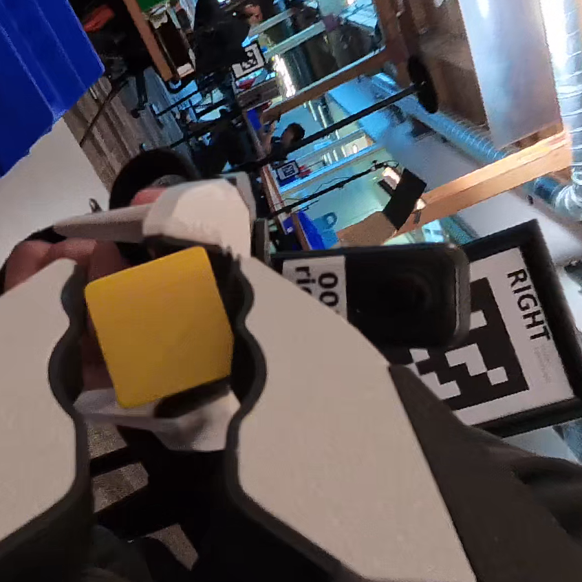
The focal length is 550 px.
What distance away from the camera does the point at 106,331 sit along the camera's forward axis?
0.116 meters

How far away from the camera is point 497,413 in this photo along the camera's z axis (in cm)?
77.3

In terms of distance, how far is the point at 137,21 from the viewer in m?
1.551

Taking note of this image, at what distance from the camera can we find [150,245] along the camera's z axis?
0.129 meters

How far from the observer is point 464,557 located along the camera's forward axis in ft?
0.228

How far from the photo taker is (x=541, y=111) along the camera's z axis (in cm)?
459.2

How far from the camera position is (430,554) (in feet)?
0.225

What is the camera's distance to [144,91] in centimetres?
435.5

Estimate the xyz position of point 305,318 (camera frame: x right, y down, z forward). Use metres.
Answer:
(0.001, 0.005, 0.108)

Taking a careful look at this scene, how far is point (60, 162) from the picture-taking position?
1.906 ft
